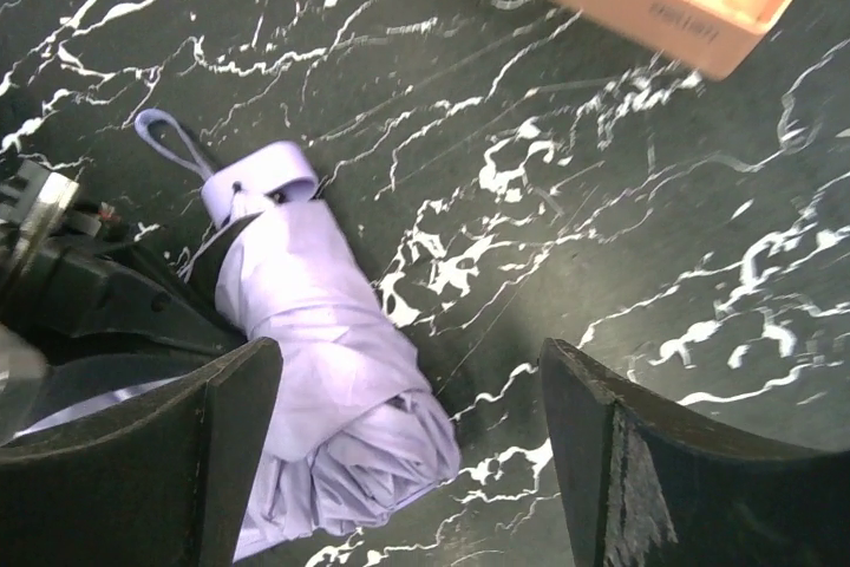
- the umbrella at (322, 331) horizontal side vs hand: left
